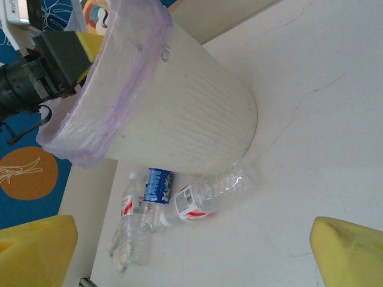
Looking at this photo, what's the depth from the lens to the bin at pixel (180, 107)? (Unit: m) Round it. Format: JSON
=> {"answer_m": 0.33}
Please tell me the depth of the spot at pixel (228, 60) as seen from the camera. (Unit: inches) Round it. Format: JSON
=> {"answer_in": 22}
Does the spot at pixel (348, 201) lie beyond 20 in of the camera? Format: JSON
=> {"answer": false}
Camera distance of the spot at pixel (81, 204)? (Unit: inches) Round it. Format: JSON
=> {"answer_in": 31}
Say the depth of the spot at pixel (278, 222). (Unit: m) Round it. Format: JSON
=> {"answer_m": 0.36}
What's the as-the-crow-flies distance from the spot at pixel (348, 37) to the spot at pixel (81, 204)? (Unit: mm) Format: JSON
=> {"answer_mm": 838}
